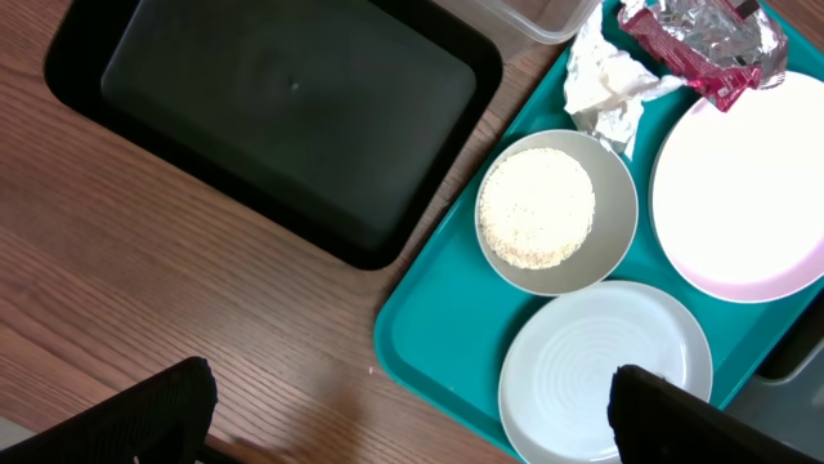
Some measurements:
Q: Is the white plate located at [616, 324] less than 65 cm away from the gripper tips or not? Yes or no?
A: yes
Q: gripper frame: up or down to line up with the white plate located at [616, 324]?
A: down
